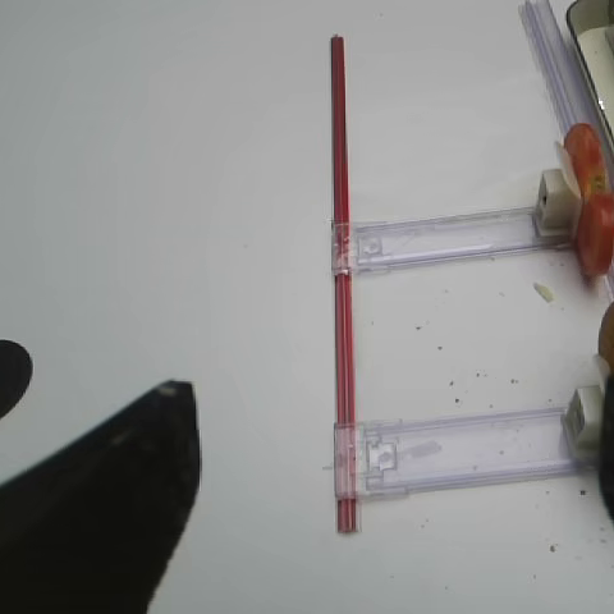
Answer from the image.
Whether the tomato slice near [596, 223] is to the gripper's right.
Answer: Yep.
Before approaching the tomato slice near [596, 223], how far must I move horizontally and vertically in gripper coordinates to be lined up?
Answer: 109 mm to the right, then 25 mm down.
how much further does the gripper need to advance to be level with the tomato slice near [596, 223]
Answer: 219 mm.
